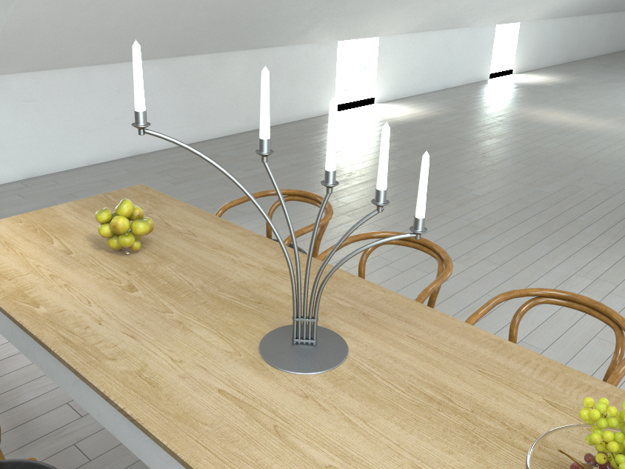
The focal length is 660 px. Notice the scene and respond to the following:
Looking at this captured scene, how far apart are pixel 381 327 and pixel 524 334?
181 centimetres

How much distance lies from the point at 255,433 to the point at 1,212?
406cm

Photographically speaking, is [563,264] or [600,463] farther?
[563,264]

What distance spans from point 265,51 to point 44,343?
231 inches

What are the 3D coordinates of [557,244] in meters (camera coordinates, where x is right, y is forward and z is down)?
(1.76, 4.75, 0.07)

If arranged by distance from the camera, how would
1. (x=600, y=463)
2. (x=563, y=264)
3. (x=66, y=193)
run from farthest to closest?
(x=66, y=193), (x=563, y=264), (x=600, y=463)

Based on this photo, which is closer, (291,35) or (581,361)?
(581,361)

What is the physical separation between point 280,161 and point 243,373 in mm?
4721

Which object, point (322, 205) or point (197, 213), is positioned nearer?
point (322, 205)

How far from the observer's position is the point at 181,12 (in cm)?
556

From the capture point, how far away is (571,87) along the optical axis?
10810 mm

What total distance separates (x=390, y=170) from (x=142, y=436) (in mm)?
4817

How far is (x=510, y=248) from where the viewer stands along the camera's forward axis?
4.66 meters

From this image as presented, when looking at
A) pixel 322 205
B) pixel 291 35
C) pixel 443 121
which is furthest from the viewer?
pixel 443 121

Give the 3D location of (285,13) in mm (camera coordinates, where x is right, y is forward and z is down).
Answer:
(-274, 6570, -2233)

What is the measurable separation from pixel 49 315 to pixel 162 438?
72 centimetres

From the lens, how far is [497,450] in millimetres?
1583

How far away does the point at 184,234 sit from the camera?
2.69 meters

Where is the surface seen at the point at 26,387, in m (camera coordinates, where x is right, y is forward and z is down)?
(-1.31, 3.00, 0.70)

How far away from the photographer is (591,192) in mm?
5864

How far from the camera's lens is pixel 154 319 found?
206 centimetres

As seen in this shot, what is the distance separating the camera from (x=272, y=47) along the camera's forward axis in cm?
735

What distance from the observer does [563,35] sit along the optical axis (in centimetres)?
1297
